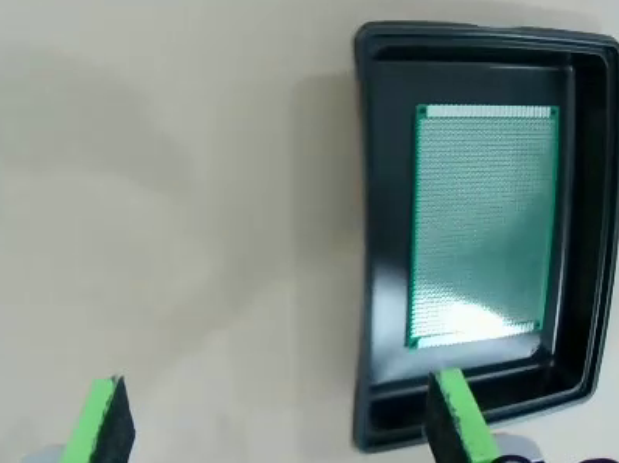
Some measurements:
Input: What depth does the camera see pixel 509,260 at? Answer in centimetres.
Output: About 27 cm.
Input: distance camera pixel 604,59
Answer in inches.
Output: Pixel 604,59 sits about 9 in away.
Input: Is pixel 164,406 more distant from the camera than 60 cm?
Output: nope
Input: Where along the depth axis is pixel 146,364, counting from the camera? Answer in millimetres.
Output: The camera is 247 mm from pixel 146,364.
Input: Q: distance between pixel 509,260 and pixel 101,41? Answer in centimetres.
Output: 22 cm or so.
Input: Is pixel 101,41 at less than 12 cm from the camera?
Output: nope
